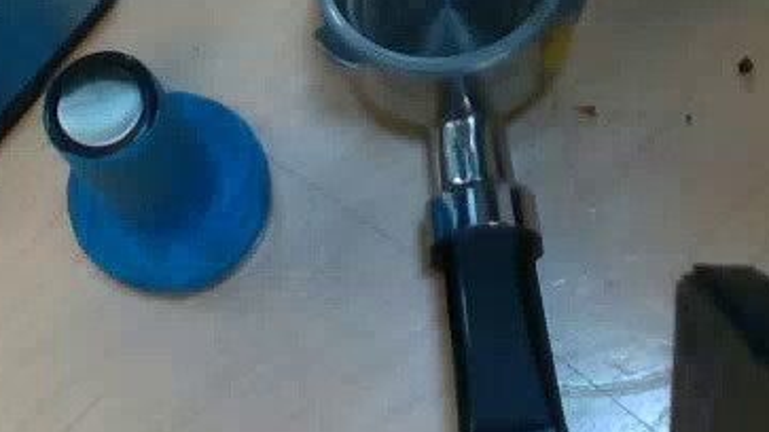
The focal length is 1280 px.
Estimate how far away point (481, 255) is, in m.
0.285
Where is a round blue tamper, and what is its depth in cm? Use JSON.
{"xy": [168, 191], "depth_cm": 28.7}
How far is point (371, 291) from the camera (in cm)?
31.2
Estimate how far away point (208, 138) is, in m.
0.315
